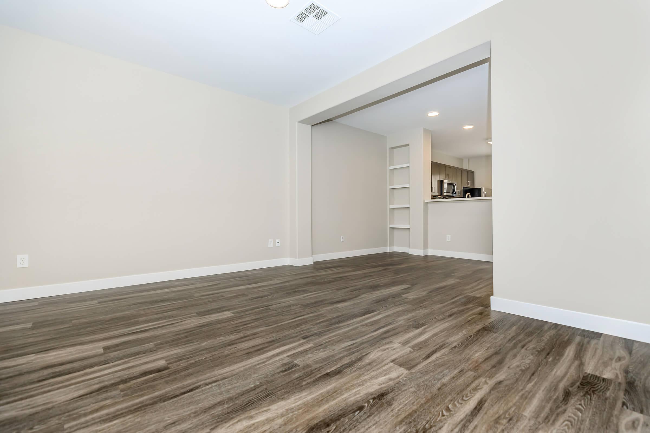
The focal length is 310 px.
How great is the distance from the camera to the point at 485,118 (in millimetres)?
5438

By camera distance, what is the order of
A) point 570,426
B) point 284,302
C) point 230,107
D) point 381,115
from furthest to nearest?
point 381,115, point 230,107, point 284,302, point 570,426

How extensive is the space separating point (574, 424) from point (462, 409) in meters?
0.38

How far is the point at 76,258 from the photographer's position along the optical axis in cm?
311

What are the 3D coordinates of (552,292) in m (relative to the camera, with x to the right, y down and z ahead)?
(1.60, 0.53, 2.15)

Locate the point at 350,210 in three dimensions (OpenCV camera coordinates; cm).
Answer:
(49, -12, 586)

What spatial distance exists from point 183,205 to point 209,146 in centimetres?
85

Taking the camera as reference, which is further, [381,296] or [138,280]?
[138,280]

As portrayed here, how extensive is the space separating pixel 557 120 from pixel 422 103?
2.79m

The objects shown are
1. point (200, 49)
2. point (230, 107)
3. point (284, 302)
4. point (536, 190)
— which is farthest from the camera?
point (230, 107)

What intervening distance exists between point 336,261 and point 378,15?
3532 mm

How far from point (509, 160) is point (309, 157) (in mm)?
3195

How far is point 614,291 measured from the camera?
191cm

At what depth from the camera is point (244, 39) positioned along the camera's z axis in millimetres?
3000

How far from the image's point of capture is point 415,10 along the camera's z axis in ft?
8.42

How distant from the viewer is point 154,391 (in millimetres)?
1334

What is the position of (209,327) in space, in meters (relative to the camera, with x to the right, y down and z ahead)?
(-0.80, 0.77, 2.12)

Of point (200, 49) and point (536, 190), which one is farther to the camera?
point (200, 49)

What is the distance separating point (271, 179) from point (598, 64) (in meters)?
3.76

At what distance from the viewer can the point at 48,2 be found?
8.14ft

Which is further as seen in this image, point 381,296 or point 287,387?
point 381,296

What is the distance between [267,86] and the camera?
160 inches

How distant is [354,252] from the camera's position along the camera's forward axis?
589cm
